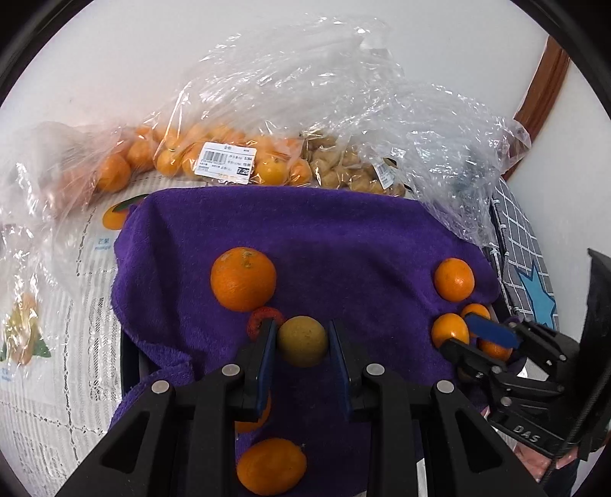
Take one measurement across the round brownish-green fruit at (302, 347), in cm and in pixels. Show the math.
Real span ≈ 2.7 cm
Opposite edges: (302, 315), (302, 367)
Apparent span = 367 − 315 = 52 px
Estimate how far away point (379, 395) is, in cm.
7.0
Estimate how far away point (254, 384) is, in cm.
7.4
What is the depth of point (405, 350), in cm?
16.3
